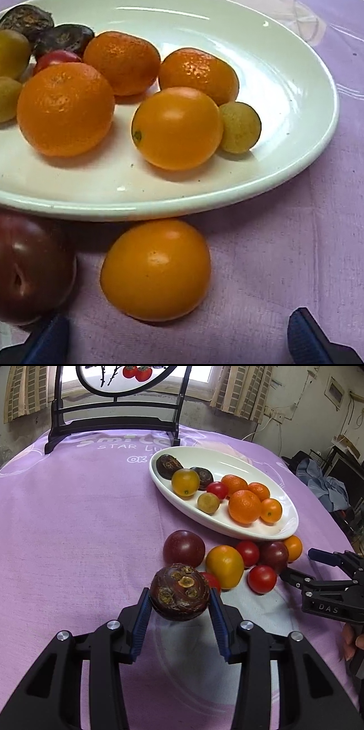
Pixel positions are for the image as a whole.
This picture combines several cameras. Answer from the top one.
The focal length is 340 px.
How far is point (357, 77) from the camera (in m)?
0.233
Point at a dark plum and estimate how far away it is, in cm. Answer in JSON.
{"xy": [18, 269], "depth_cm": 9.7}
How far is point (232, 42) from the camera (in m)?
0.233
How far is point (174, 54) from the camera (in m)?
0.164
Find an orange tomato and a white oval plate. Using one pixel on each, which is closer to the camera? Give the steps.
Orange tomato: at (155, 269), depth ≈ 10.6 cm
White oval plate: at (287, 85), depth ≈ 20.5 cm
Depths: 10.6 < 20.5
Closer: orange tomato
